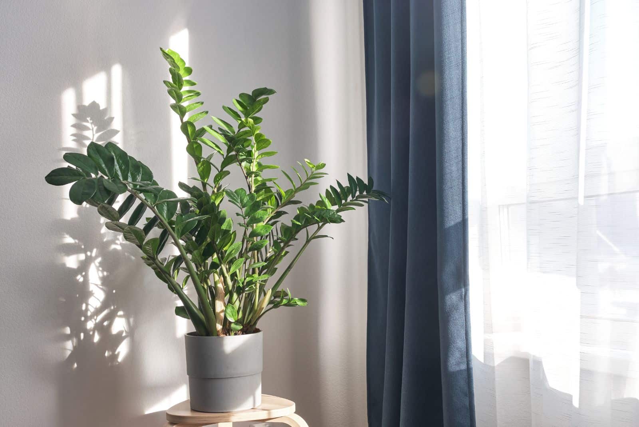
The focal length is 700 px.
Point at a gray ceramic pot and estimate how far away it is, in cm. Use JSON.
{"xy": [224, 372], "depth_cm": 164.3}
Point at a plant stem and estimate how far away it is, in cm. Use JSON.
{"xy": [188, 264], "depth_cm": 161.3}
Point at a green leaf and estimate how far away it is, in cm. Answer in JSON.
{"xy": [64, 176], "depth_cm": 139.1}
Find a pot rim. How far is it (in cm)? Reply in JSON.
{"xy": [225, 336], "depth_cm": 164.9}
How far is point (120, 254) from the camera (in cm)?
193.1
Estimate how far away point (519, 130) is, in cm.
170.3
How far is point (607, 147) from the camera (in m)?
1.498
